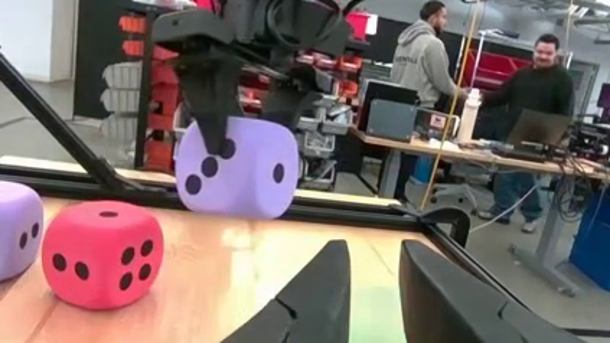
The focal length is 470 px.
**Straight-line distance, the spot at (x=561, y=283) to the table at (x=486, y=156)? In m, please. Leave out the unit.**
1.05

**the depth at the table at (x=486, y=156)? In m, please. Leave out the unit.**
2.39

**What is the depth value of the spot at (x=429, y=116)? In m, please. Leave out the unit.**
2.63

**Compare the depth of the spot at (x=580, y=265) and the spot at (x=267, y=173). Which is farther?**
spot at (x=580, y=265)

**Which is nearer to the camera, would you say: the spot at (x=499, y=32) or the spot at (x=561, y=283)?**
spot at (x=561, y=283)

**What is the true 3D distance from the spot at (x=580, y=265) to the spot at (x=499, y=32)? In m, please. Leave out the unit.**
2.95

